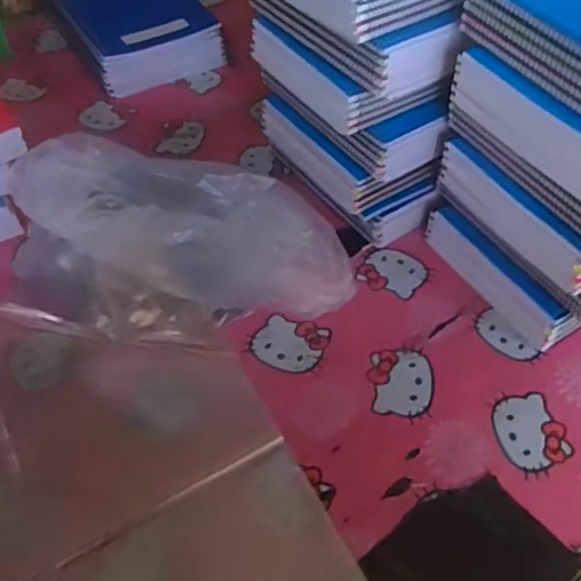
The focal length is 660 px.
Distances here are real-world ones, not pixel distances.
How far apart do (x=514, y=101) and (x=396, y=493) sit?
392mm

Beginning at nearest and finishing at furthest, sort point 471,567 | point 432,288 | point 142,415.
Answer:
point 471,567
point 142,415
point 432,288

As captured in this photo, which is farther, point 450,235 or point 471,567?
point 450,235

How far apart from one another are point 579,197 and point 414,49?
22.3cm

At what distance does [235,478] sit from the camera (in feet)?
2.160

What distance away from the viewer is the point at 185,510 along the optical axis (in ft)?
2.078

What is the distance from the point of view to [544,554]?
61.1 centimetres

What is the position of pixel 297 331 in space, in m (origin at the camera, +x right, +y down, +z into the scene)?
(0.012, 0.043, 0.770)

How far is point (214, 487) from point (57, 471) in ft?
0.507

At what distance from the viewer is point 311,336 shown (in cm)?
76.6

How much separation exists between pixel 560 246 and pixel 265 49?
1.405 ft

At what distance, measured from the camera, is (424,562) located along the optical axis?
2.024 feet

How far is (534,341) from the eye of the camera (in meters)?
0.745

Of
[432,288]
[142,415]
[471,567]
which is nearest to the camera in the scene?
[471,567]

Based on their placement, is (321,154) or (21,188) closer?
(21,188)

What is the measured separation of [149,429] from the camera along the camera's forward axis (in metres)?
0.708

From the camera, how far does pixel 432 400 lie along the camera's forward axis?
2.335 ft

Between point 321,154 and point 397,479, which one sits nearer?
point 397,479

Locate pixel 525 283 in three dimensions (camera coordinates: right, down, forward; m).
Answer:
(0.267, -0.010, 0.725)

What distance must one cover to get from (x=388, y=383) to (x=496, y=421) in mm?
120

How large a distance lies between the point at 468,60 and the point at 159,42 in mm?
608

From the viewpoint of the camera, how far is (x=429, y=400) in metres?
0.712

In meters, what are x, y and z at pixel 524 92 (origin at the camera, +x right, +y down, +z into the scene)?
(0.221, -0.187, 0.582)
